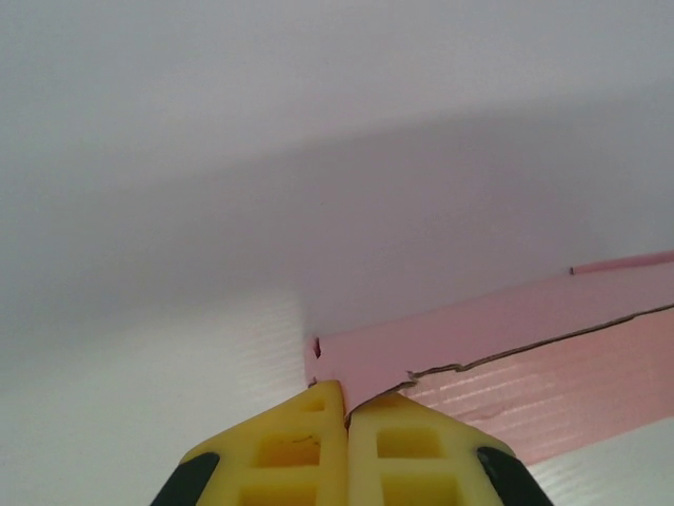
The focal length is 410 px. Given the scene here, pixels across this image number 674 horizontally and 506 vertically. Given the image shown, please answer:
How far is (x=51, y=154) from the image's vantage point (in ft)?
0.706

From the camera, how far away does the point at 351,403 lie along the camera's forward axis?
0.079m

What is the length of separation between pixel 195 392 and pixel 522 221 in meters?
0.195

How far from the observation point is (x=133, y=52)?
0.744ft

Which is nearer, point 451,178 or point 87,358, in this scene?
point 87,358

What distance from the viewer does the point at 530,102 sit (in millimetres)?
240

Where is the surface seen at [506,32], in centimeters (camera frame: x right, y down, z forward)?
(10.3, -13.2, 24.5)

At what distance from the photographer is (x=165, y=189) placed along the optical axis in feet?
0.711

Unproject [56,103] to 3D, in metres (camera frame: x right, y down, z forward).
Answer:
(-0.149, -0.080, 0.219)

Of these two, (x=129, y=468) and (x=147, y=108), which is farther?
(x=147, y=108)

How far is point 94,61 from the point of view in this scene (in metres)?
0.224

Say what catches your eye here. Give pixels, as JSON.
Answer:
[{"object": "pink card", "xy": [507, 353]}]

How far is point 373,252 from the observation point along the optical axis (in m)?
0.219

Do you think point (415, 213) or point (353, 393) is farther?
point (415, 213)

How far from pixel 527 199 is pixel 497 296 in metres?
0.058

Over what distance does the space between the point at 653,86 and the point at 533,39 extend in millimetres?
78

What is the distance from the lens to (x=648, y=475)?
0.695 ft

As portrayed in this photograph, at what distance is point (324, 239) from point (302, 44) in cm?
11.4
